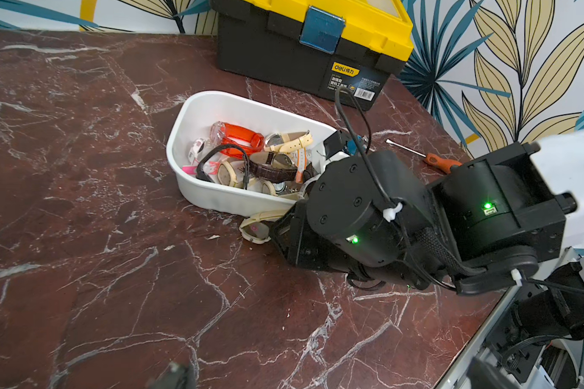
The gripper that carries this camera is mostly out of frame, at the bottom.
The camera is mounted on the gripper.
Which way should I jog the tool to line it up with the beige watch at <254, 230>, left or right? left
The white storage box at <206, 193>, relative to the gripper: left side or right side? left
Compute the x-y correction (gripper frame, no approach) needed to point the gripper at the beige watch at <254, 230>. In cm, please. 10.0 cm to the left; 10.1 cm down
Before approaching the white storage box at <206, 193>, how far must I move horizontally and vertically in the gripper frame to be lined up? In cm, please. 14.5 cm to the left; 4.2 cm down
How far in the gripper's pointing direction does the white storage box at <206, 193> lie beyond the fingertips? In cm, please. about 24.3 cm
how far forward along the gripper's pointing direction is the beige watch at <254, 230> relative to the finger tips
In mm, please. about 266 mm
